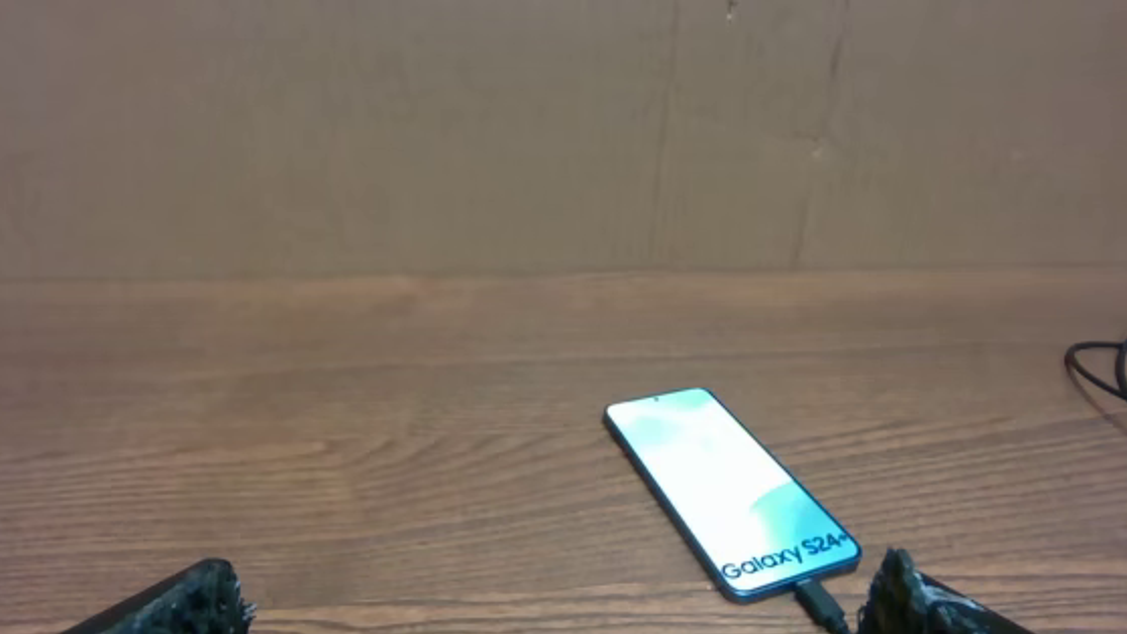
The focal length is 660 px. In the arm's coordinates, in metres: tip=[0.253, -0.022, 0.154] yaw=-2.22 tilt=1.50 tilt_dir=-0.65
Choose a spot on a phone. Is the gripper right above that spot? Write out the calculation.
Phone: pixel (762, 534)
Going straight down, the gripper lands: below the image
Offset right in the image ≈ 0.103 m
Offset up in the image ≈ 0.171 m
Image right, in the arm's axes = (cos(yaw), sin(yaw)) = (cos(-2.22), sin(-2.22)) = (-0.605, -0.797)
Image up, in the arm's axes = (-sin(yaw), cos(yaw)) = (0.797, -0.605)
Move = offset right × image right + offset up × image up = 0.103 × (-0.605, -0.797) + 0.171 × (0.797, -0.605) = (0.074, -0.186) m
Target = tip + move = (0.253, -0.022) + (0.074, -0.186) = (0.327, -0.208) m
Distance to move = √(0.074² + (-0.186)²) = 0.200 m
Lined up (within 0.02 m)? 0.200 ≥ 0.02, so no
